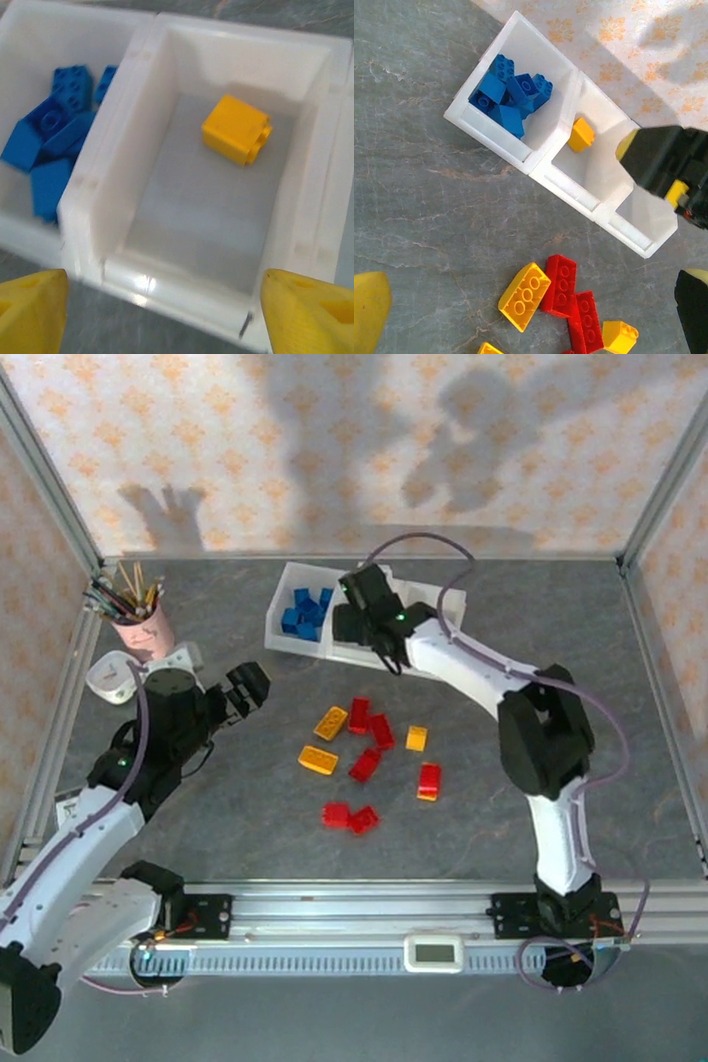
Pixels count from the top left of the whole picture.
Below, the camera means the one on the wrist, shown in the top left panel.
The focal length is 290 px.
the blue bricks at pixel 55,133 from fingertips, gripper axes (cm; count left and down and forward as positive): 7.9, -0.8, 13.2
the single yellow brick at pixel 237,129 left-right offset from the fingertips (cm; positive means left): -5.2
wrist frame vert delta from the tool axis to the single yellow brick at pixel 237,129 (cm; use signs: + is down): -1.1
